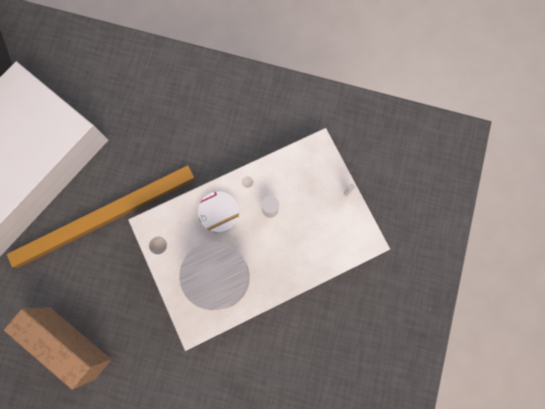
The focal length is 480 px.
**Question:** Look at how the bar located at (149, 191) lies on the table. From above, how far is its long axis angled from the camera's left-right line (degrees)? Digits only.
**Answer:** 27

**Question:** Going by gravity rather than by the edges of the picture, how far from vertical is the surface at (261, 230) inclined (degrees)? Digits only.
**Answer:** 90

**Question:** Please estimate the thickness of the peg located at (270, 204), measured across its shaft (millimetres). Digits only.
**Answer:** 12

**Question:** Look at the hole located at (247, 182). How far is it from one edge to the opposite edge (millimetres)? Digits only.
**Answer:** 9

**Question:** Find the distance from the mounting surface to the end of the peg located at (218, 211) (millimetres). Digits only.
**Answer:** 6

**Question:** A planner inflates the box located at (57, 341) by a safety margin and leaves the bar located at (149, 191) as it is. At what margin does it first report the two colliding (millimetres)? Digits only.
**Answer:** 39

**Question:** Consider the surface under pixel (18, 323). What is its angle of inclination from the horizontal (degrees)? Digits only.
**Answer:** 0

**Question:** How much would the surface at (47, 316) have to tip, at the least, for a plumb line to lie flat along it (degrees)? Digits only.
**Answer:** 0

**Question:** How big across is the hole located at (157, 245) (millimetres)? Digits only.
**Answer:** 13

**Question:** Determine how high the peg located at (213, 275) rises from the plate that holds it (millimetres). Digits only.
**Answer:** 36

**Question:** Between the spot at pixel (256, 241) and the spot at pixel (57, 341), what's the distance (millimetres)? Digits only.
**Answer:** 149

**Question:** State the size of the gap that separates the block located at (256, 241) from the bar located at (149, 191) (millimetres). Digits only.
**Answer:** 13

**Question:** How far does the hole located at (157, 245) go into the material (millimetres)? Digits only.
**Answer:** 11

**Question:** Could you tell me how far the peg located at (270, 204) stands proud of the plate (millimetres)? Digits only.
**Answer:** 20

